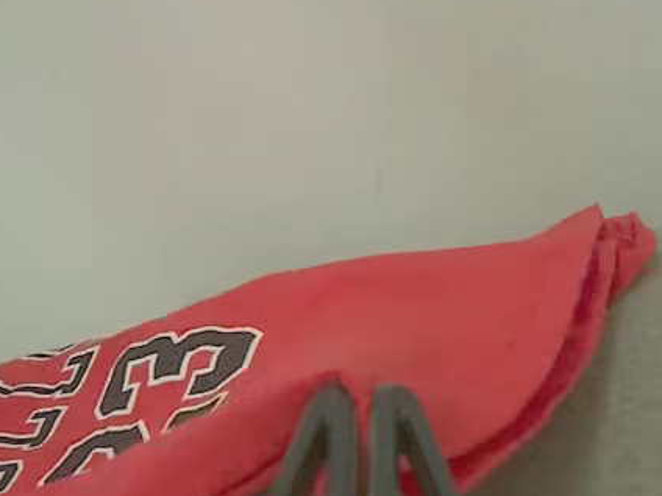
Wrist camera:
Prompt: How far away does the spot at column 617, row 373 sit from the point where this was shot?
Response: 195 mm

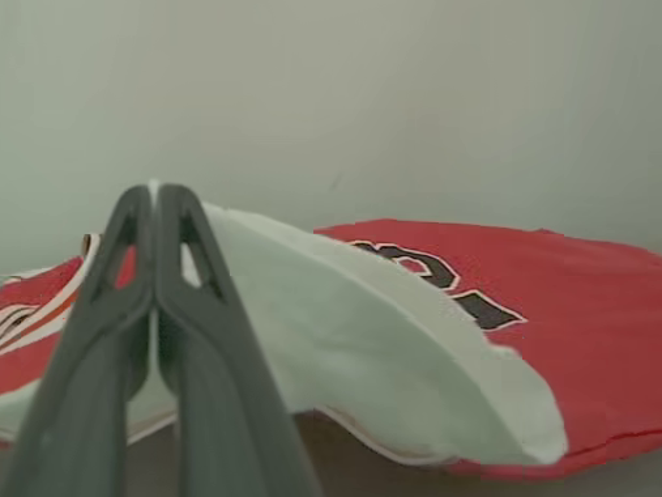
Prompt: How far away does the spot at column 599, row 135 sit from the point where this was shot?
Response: 640 mm

